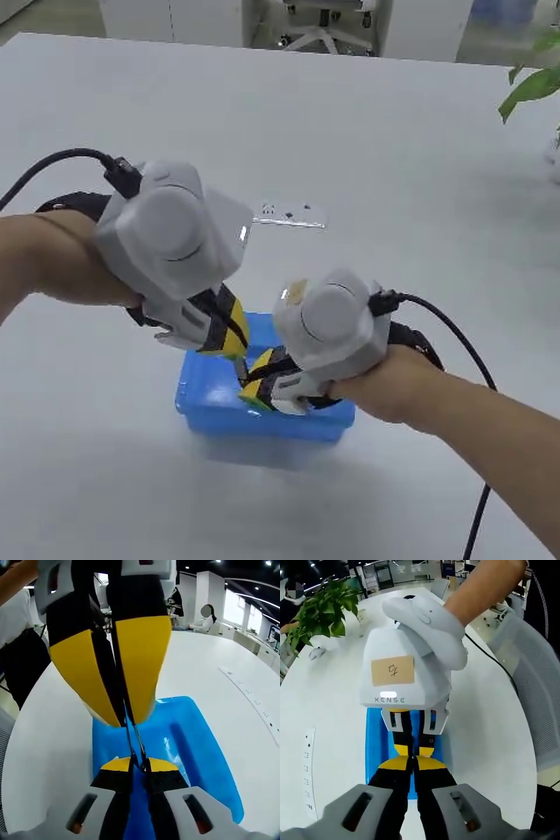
is the container at pixel <375, 741> closer than 9 centimeters to the camera Answer: no
Camera distance of the point at <439, 692>? [cm] Answer: Its depth is about 8 centimeters.
closer one? the point at <370, 749> / the point at <388, 706> Answer: The point at <388, 706>, by the look of it.
Estimate how far from the lens the point at <372, 675> is. [cm] Answer: 7 centimeters or so.
Looking at this photo, what's the depth of the point at <360, 744>? [cm] Answer: Approximately 23 centimeters.
